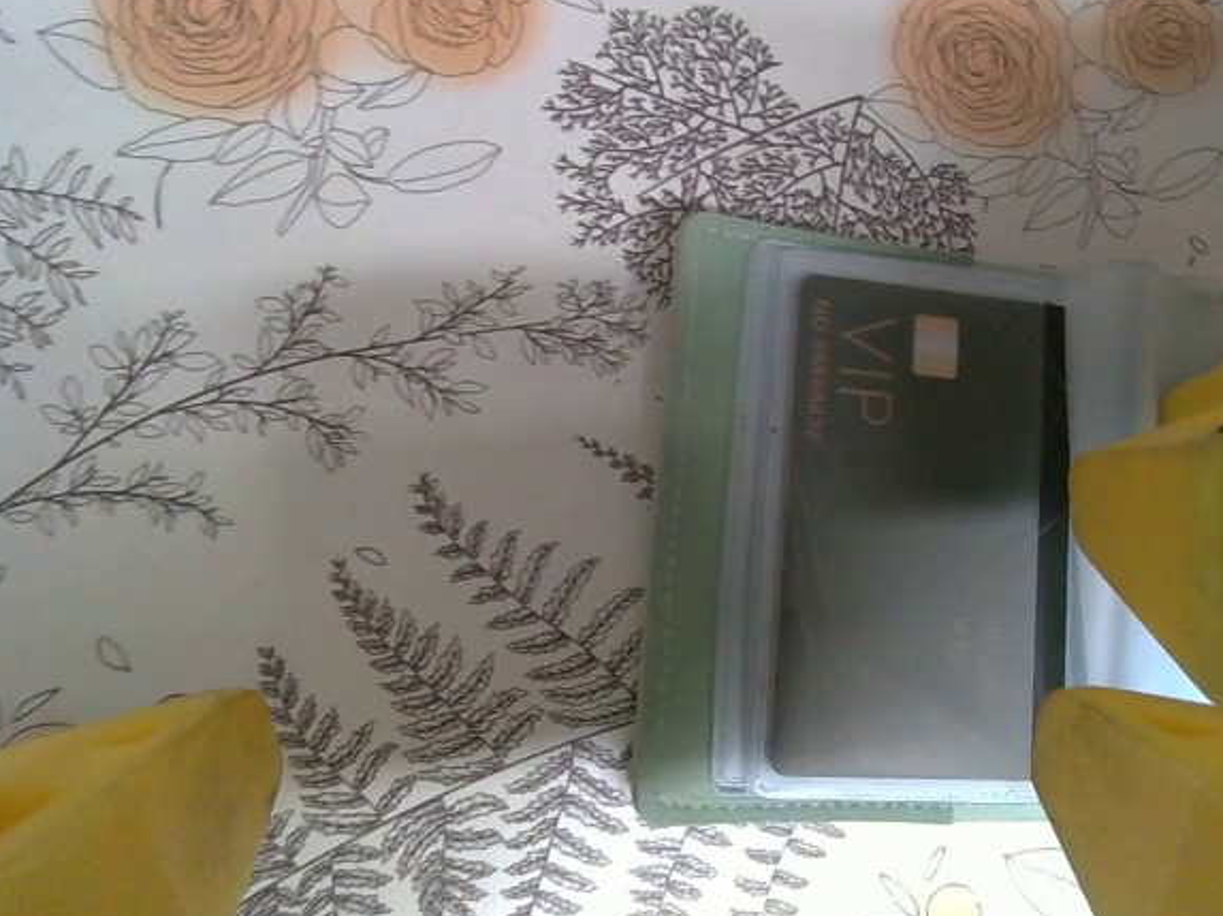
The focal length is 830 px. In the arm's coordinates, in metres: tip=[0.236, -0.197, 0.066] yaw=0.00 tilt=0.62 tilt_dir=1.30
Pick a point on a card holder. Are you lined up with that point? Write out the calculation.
Card holder: pixel (696, 547)
Spot straight below the gripper: (632, 659)
Error right in the picture ~ 0.010 m
Error up in the picture ~ 0.019 m
Picture right, in the arm's axes = (cos(yaw), sin(yaw)) = (cos(0.00), sin(0.00)) = (1.000, 0.000)
Picture up, in the arm's axes = (-sin(yaw), cos(yaw)) = (0.000, 1.000)
Move = error right * picture right + error up * picture up = 0.010 * (1.000, 0.000) + 0.019 * (0.000, 1.000) = (0.010, 0.019) m
Target = tip + move = (0.236, -0.197) + (0.010, 0.019) = (0.246, -0.178) m
Distance to move = sqrt(0.010**2 + 0.019**2) = 0.021 m
Lined up (within 0.02 m)? 0.021 >= 0.02, so no
